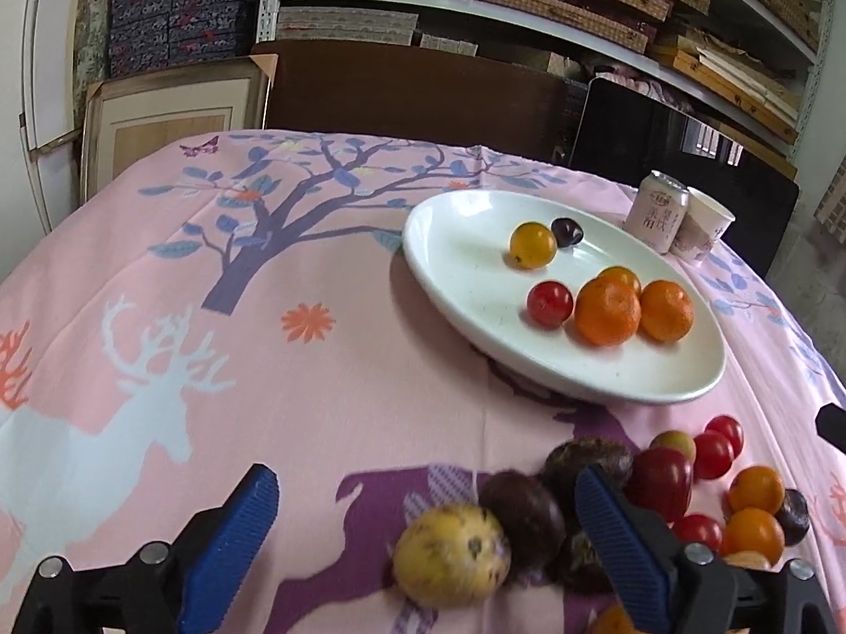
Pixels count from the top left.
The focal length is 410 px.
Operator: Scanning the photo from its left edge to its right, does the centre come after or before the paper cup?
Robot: Before
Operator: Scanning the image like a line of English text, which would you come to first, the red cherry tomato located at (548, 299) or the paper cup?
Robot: The red cherry tomato
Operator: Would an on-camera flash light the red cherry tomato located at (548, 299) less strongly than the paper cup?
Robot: No
